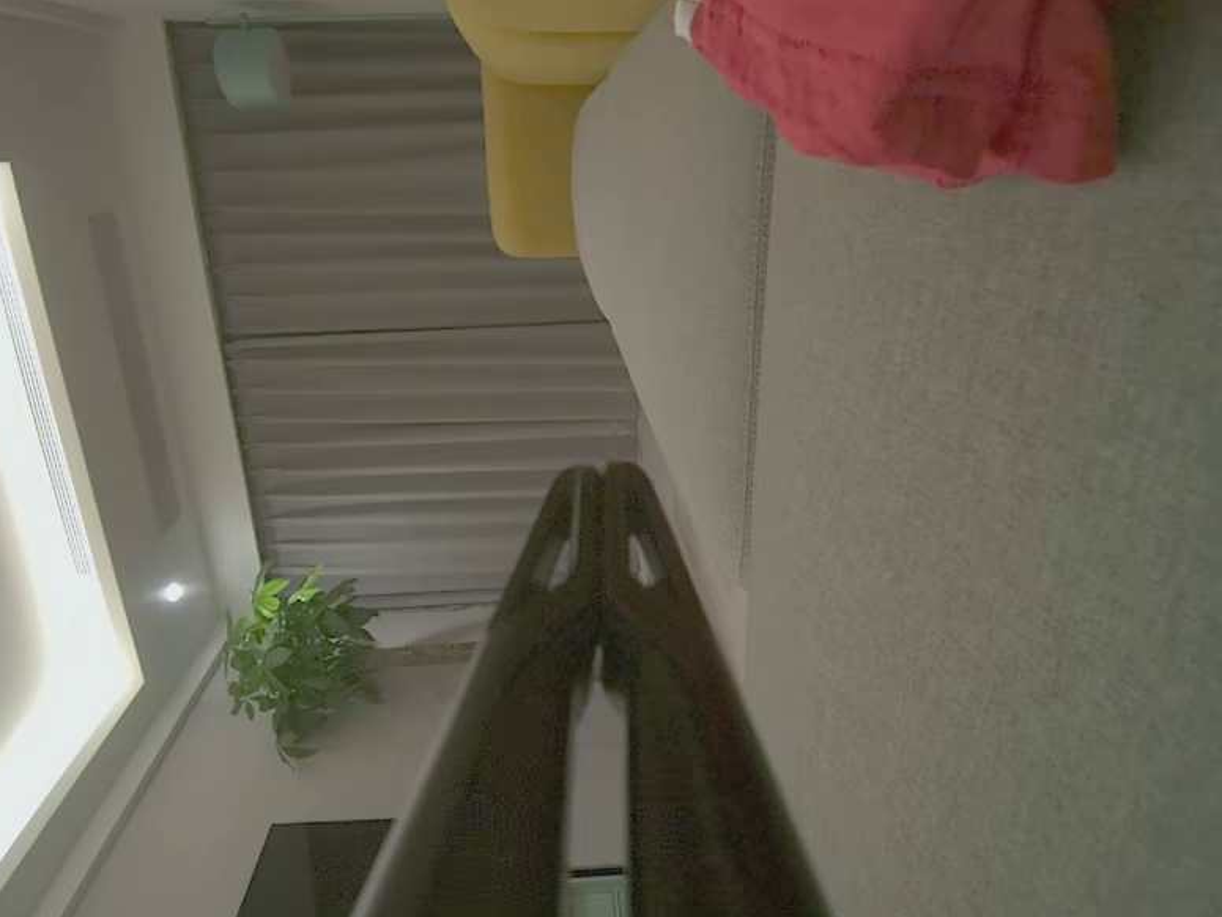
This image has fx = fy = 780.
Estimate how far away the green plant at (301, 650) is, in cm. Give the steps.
True size ≈ 74.0 cm
Edge pixels: (298, 588), (307, 754)
Apparent size = √((307 - 298)² + (754 - 588)²) = 166 px
Depth = focal length · true size / apparent size = 780 · 74.0 / 166 = 347.7 cm
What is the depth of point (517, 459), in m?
4.113
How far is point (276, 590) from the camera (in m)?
3.705
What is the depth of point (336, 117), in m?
3.510
